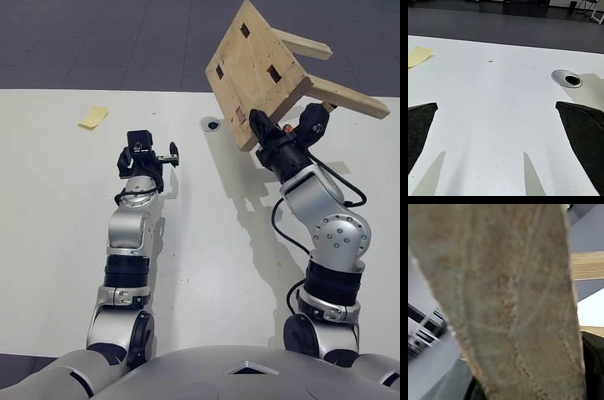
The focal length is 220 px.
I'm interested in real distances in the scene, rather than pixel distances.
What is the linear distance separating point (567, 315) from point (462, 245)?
3.0 cm

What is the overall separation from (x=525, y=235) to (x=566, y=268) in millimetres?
13

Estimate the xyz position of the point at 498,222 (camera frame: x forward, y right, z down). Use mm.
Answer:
(52, -1, -18)

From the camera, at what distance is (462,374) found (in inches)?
2.60

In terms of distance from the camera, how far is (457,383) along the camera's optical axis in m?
0.063

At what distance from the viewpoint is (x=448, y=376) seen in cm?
6.7

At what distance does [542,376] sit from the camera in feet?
0.197

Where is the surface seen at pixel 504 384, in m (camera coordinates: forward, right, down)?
(0.062, -0.001, 0.024)

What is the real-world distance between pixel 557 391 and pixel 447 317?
37 mm

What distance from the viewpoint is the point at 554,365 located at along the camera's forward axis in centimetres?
5.9

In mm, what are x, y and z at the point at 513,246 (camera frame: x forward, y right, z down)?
(53, 2, -13)

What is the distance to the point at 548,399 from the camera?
0.063m

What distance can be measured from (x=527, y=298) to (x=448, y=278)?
2.0 centimetres

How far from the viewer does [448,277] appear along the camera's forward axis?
57 mm

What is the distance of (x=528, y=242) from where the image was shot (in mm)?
53

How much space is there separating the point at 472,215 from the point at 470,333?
28 mm

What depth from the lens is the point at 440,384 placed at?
0.065m
